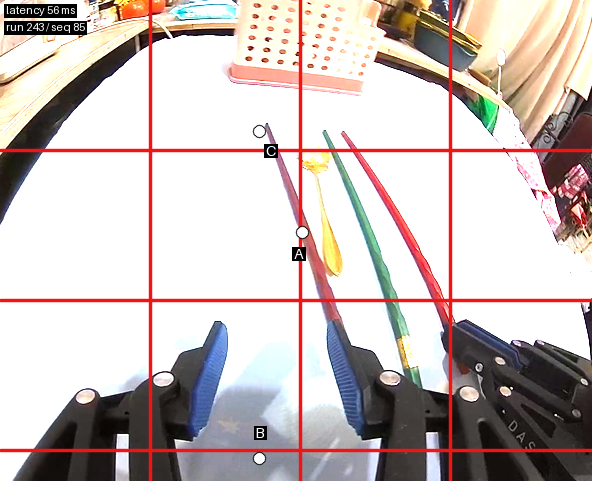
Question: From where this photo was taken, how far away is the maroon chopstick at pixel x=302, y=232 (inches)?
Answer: About 7.1 inches.

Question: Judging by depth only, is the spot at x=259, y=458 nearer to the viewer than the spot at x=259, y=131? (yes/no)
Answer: yes

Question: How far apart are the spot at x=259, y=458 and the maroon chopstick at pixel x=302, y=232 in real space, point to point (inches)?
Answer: Just about 5.4 inches.

